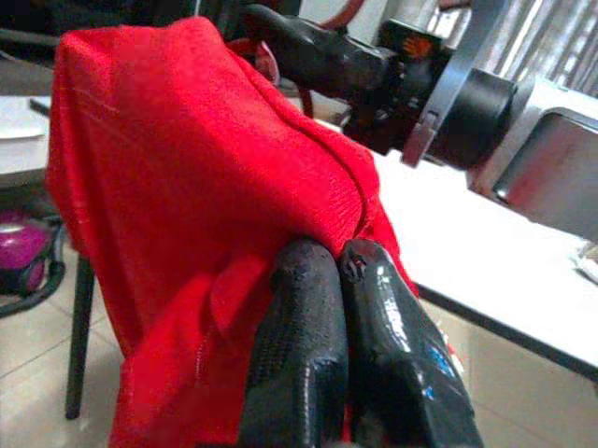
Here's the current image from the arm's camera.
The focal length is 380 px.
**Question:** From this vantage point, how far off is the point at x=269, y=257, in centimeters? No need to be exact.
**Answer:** 9

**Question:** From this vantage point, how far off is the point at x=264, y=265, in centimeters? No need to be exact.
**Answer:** 9

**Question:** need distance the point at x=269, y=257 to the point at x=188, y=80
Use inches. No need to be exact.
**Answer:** 2

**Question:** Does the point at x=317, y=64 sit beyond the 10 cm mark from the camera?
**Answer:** yes

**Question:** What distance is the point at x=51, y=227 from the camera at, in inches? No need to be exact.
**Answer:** 41

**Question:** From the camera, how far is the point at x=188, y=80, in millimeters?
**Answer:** 104

